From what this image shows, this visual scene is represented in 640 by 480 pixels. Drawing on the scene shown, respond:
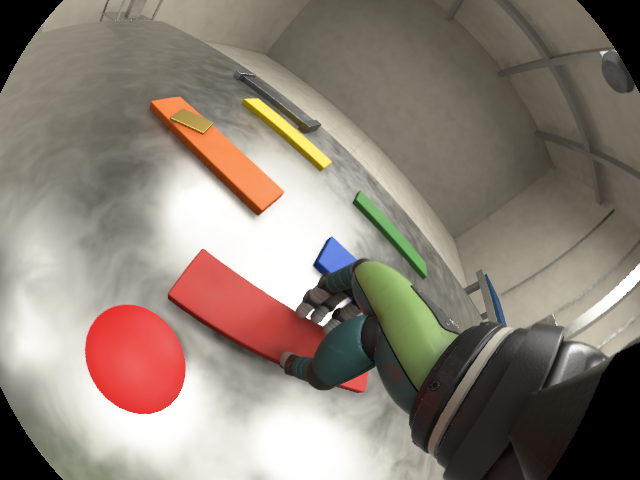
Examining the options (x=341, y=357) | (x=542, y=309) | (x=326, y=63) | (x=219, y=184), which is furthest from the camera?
(x=326, y=63)

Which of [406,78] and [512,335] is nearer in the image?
[512,335]

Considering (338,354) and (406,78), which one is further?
(406,78)

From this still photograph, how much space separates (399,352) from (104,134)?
13.96 inches

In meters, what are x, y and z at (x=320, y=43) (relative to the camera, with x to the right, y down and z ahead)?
(0.014, -5.670, 4.257)

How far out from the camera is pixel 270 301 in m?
0.19

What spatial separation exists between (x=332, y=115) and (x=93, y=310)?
207.09 inches

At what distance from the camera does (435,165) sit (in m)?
5.30

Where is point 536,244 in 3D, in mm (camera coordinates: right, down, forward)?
(5218, 108, 3197)

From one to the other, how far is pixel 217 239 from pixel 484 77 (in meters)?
7.05

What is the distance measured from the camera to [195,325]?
0.14 metres

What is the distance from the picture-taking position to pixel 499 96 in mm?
3368

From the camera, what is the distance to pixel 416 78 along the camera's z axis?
13.495 ft

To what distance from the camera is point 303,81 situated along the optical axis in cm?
509.2

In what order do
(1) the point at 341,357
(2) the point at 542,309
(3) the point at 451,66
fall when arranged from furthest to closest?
1. (3) the point at 451,66
2. (2) the point at 542,309
3. (1) the point at 341,357

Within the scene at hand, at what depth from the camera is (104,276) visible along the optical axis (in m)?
0.10

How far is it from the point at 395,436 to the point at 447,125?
21.391 feet

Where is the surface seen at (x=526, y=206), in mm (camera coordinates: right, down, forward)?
(6032, -979, 4040)

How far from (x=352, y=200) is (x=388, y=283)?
35.3 cm

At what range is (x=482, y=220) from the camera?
18.200ft

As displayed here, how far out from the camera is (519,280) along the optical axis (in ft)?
10.48

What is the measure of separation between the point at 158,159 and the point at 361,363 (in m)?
0.28

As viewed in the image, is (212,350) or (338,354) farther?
(212,350)
